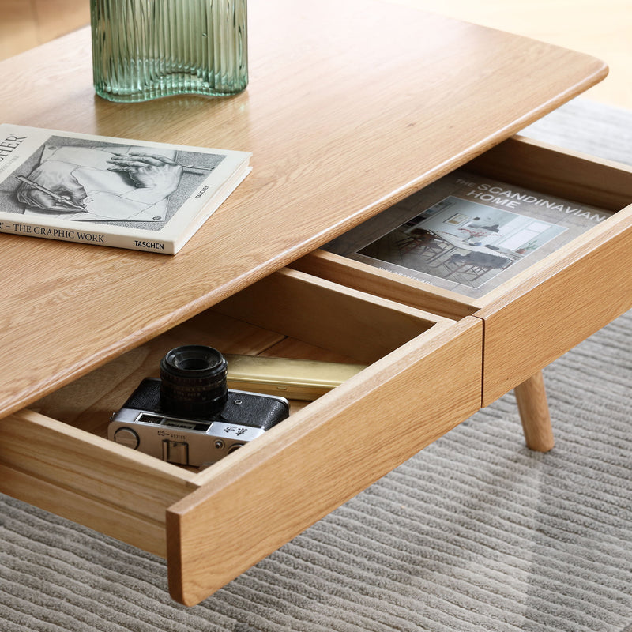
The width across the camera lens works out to 51 mm.
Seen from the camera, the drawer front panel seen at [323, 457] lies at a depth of 1082 mm.
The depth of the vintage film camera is 1153 mm.
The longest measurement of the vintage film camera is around 127 mm.
